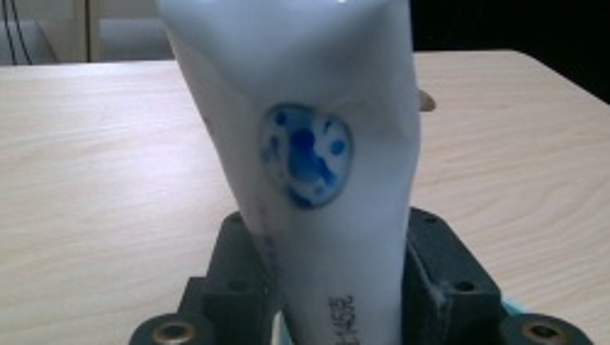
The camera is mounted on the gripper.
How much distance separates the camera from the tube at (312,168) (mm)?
About 69 millimetres.
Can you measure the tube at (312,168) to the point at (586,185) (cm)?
approx 42.7 centimetres
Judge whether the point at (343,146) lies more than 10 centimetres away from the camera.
Nope
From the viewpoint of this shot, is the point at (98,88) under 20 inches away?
Yep
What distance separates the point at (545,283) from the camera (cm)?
About 32.2 centimetres from the camera.
